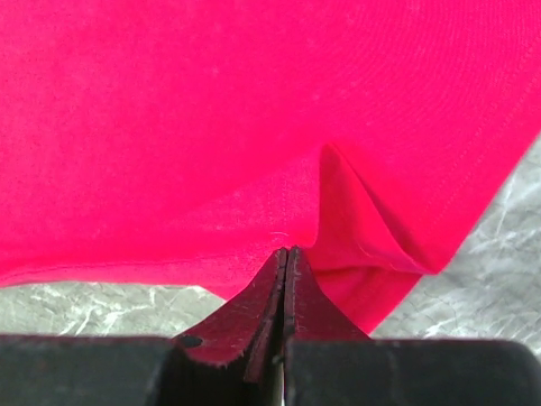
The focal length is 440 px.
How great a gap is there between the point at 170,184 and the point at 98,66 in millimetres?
62

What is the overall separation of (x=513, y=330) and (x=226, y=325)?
0.175m

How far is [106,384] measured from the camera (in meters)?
0.032

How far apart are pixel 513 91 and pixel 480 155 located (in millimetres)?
28

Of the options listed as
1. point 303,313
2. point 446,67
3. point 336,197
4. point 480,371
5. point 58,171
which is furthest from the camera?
point 58,171

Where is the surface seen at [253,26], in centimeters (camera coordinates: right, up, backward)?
(-0.7, 7.3, -18.4)

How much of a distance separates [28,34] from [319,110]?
0.138 m

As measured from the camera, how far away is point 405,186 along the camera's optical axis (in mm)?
189

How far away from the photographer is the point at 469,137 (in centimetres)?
17.7

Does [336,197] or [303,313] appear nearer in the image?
[303,313]

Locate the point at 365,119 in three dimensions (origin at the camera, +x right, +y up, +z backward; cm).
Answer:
(4.0, 3.5, -18.5)

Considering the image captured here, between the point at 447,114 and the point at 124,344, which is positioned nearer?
the point at 124,344

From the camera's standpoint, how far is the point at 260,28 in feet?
0.601

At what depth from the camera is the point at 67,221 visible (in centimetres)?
23.7

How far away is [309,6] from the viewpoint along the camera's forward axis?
17.6 cm

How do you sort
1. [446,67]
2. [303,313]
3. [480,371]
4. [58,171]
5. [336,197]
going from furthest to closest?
[58,171] > [336,197] > [446,67] > [303,313] > [480,371]

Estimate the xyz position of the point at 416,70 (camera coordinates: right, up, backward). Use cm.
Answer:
(5.9, 5.4, -17.4)

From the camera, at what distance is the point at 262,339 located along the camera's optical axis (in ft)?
0.256

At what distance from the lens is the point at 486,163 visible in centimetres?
17.8

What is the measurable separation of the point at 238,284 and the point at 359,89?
0.356ft

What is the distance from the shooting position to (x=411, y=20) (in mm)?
168

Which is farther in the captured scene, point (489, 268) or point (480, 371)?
point (489, 268)
